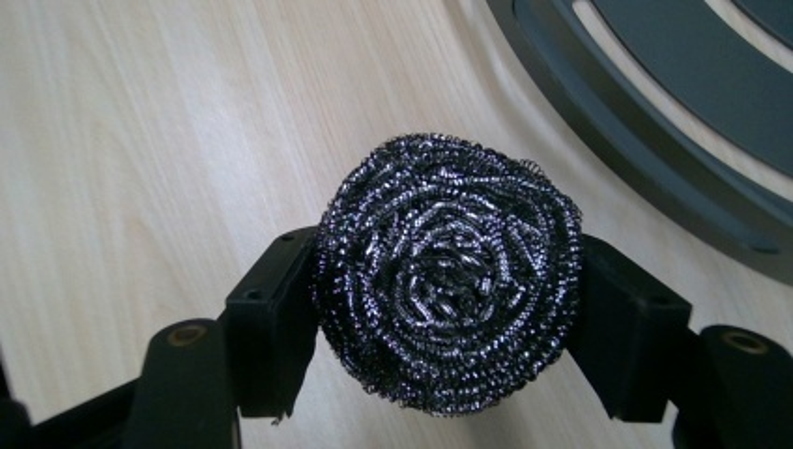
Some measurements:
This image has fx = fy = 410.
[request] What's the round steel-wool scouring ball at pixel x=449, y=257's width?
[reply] 0.05m.
